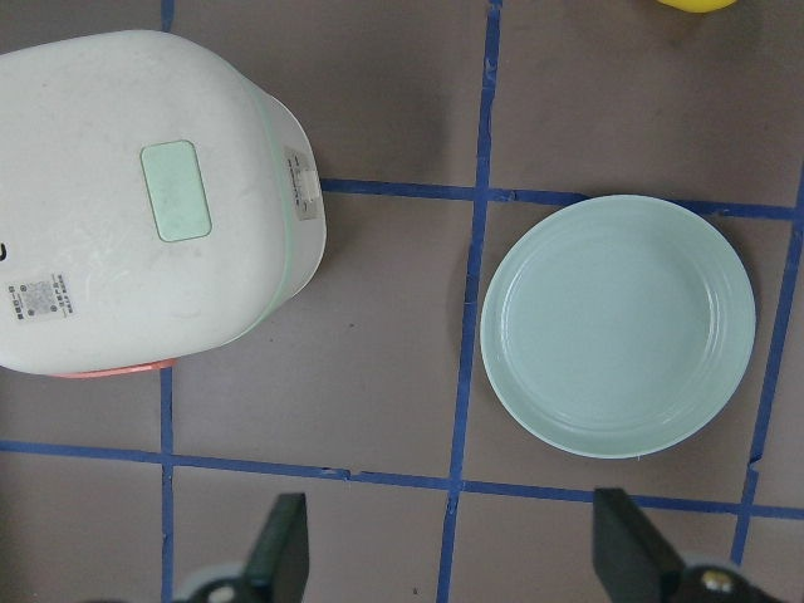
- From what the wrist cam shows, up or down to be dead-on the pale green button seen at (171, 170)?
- up
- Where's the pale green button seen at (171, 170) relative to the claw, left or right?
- left
